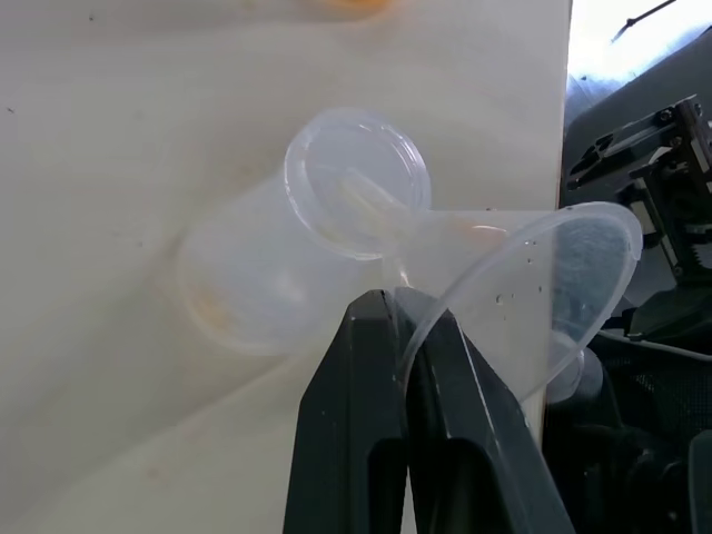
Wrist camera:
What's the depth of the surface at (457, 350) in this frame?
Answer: 2.8 in.
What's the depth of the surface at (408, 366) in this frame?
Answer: 2.8 in.
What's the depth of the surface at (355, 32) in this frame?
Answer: 11.3 in.
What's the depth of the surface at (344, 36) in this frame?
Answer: 11.0 in.
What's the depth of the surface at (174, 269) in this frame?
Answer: 7.3 in.
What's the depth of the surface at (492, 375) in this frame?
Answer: 2.6 in.
